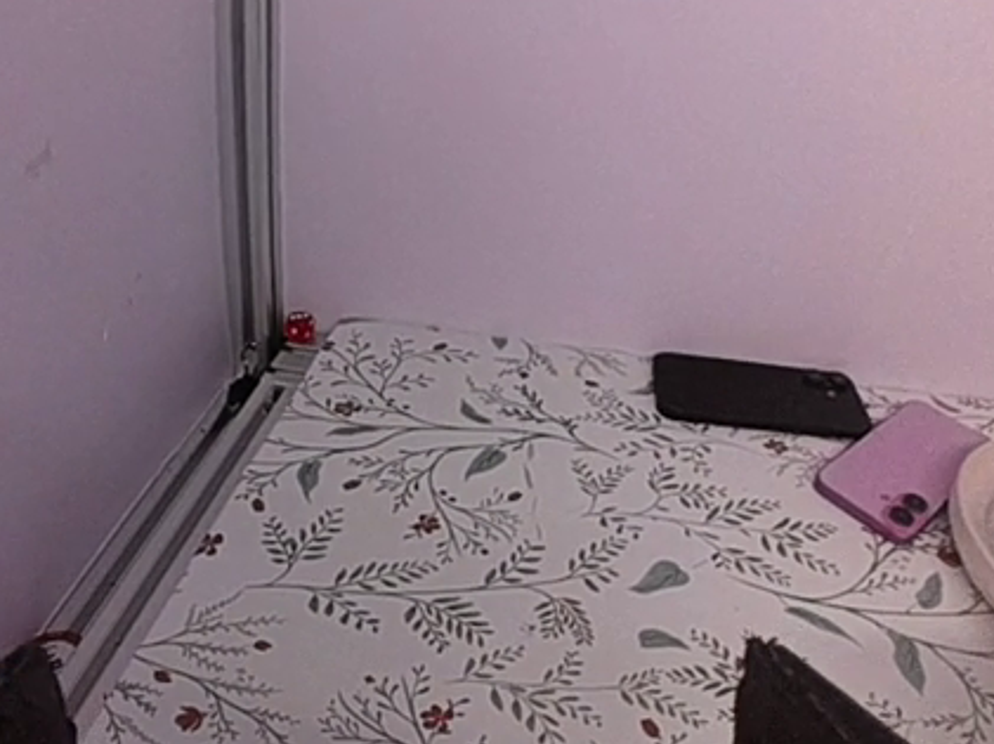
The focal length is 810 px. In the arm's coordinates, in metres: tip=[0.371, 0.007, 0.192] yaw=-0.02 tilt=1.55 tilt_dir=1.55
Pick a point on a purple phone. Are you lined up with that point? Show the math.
Purple phone: pixel (891, 480)
Where the gripper would land if lowered vertically: below the picture
Offset right in the picture ≈ 0.291 m
Offset up in the picture ≈ 0.247 m
Picture right, in the arm's axes = (cos(yaw), sin(yaw)) = (cos(-0.02), sin(-0.02)) = (1.000, -0.020)
Picture up, in the arm's axes = (-sin(yaw), cos(yaw)) = (0.020, 1.000)
Move = offset right · picture right + offset up · picture up = 0.291 · (1.000, -0.020) + 0.247 · (0.020, 1.000) = (0.296, 0.241) m
Target = tip + move = (0.371, 0.007) + (0.296, 0.241) = (0.667, 0.248) m
Length of the move = √(0.296² + 0.241²) = 0.382 m
Lined up (within 0.02 m)? 0.382 ≥ 0.02, so no
